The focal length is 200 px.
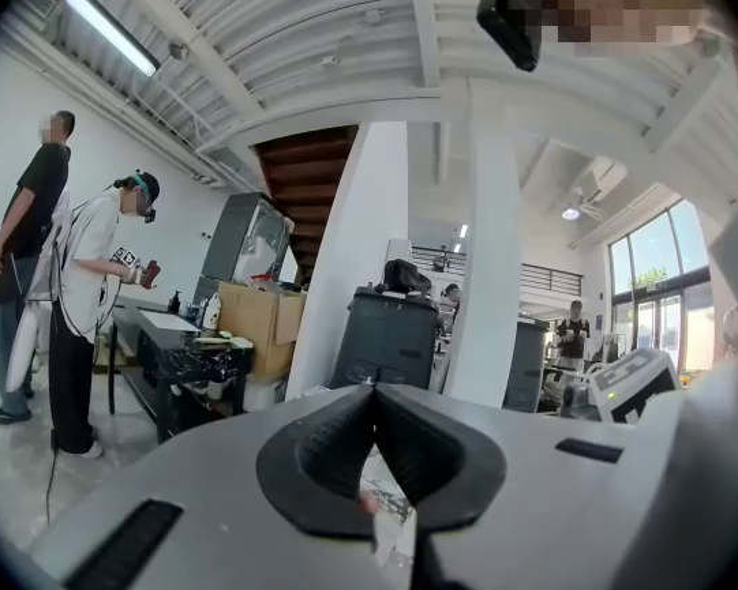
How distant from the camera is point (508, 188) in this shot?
780 mm

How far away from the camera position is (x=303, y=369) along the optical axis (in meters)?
1.128

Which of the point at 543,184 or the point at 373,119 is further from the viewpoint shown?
the point at 543,184

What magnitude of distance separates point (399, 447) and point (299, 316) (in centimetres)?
117.7

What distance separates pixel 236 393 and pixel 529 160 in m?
7.132

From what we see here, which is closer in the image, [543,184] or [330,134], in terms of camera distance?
[330,134]

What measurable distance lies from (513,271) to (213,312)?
1.560 metres

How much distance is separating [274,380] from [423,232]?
227.14 inches

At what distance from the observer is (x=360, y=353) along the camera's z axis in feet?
3.743

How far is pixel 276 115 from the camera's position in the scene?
1.330 meters

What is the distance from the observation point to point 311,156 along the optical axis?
6.136 ft

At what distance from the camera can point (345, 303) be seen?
5.041ft

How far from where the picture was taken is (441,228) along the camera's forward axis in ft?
19.214

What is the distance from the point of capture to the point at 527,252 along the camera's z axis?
5298mm

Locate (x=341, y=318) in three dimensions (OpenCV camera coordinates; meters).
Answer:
(-0.202, 0.172, 1.508)

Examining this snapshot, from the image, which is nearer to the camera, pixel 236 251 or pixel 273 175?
pixel 236 251

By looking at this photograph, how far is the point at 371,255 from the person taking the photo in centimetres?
196.1

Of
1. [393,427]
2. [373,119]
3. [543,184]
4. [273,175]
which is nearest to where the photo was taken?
[393,427]

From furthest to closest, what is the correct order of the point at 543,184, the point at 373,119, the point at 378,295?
the point at 543,184 → the point at 373,119 → the point at 378,295

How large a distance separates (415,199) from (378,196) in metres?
4.483

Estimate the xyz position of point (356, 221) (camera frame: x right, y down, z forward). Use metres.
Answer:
(-0.092, -0.546, 1.463)

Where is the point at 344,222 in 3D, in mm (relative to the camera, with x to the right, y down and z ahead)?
(-161, -471, 1286)

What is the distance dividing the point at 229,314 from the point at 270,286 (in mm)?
389
